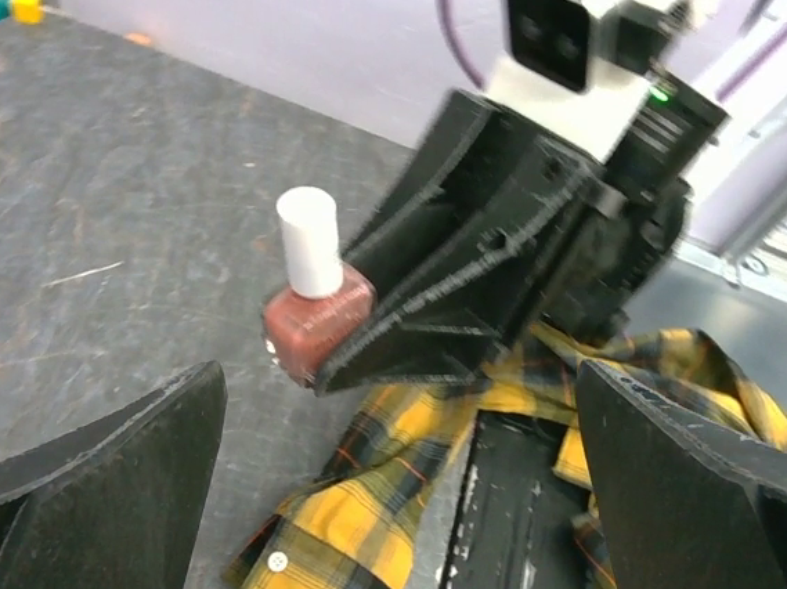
Determine the physical width of the white cap. Measure in inches. Just the number.
0.6
At what distance from the camera does the white cap appear? Measure in inches. Just the number.
6.4
Give the depth of the small polish bottle relative to the camera. Measure in inches. Just the number.
7.4
